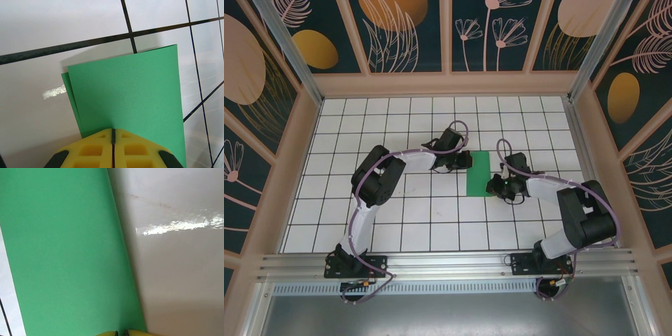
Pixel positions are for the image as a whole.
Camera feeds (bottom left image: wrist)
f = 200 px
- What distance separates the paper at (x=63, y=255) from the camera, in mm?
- 103 millimetres
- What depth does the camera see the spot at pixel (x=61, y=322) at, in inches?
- 4.6 inches
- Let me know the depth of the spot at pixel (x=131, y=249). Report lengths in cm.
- 8.0 centimetres
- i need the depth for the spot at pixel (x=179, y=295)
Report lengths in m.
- 0.072 metres
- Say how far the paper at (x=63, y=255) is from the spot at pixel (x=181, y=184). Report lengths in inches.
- 2.6 inches
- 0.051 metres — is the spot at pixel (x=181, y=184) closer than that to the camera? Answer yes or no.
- no
